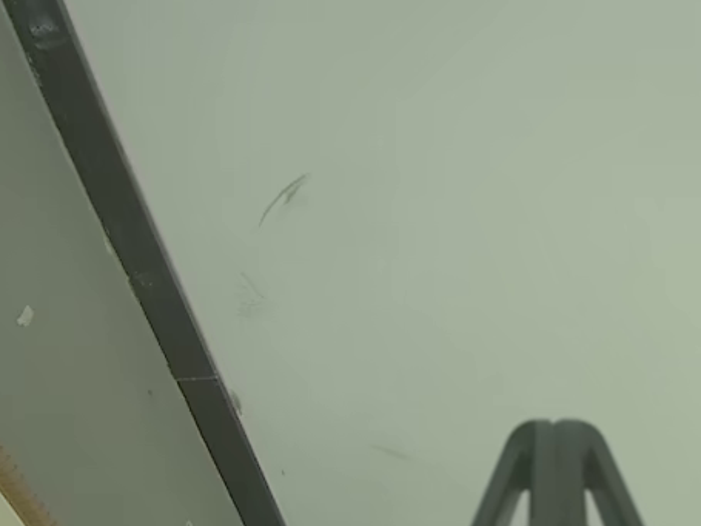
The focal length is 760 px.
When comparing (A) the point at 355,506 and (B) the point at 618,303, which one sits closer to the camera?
(B) the point at 618,303

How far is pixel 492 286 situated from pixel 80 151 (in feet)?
1.149

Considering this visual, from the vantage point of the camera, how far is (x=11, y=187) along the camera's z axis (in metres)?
0.639

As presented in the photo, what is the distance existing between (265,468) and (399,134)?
0.376 meters

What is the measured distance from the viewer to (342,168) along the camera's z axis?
24.23 inches

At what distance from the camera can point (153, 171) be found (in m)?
0.681

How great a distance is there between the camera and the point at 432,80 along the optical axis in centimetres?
56.1

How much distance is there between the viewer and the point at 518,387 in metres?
0.633

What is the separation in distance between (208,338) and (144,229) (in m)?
0.109

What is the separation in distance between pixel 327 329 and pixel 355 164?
0.154 metres

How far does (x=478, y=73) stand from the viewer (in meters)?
0.545

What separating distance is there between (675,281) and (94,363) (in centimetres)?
47.5

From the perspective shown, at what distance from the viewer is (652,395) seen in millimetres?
586

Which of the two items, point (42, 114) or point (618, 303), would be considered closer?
point (618, 303)

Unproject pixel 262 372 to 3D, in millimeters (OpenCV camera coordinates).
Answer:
(-77, 101, 729)

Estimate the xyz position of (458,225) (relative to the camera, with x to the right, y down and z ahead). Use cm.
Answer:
(8.4, -2.9, 59.6)

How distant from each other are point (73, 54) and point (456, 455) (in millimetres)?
450

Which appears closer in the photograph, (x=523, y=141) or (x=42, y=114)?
(x=523, y=141)

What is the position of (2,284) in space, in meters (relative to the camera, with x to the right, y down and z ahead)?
(-0.244, 0.018, 0.621)

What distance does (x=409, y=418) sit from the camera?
69.1cm

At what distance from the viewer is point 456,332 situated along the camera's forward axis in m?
0.636
